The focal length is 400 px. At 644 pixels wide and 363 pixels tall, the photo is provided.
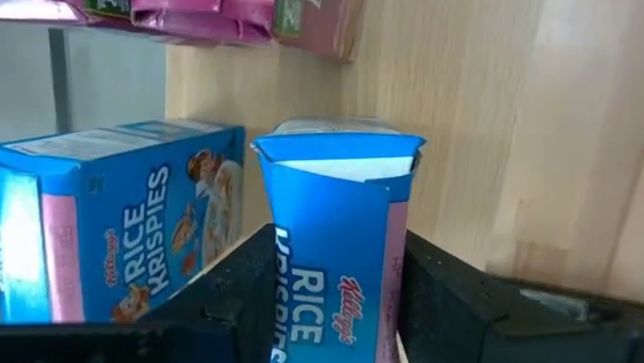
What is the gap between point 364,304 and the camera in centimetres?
8.8

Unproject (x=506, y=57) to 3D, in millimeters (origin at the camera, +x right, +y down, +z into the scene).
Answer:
(88, -59, 192)

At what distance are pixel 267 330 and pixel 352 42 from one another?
0.142m

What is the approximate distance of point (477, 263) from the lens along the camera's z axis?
0.719 feet

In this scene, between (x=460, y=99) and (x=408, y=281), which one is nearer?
(x=408, y=281)

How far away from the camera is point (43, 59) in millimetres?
1438

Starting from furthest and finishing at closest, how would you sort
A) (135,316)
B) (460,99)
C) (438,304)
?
(460,99) → (135,316) → (438,304)

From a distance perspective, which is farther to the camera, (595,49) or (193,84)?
(595,49)

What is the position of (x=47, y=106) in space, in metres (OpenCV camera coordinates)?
(-1.082, -0.295, 1.485)

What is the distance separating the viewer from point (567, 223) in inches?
13.44

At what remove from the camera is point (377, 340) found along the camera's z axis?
90mm

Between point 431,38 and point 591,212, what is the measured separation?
234 millimetres

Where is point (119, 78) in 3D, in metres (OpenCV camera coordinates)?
(-0.727, -0.371, 1.374)

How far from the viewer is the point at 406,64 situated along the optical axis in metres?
0.204

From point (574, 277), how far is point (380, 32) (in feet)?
0.929

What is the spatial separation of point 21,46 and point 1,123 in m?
0.351

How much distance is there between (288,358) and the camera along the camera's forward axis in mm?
92

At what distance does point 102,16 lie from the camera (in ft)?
0.357

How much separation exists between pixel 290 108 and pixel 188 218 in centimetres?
8.4

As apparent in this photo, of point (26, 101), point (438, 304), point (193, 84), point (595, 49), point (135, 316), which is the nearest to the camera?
point (438, 304)

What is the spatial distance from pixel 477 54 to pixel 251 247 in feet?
0.524

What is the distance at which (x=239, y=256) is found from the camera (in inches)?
3.24

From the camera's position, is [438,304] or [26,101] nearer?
[438,304]
